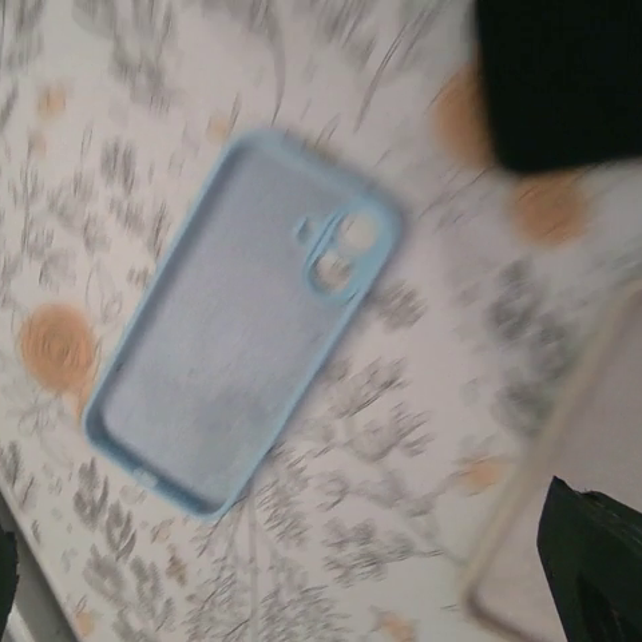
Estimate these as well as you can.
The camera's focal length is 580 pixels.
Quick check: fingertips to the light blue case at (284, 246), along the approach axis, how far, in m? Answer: Close to 0.152 m.
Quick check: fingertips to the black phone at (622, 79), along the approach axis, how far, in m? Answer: Close to 0.143 m.
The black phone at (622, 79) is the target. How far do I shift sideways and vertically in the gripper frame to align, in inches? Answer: You'd move 4.4 in right and 2.5 in up.
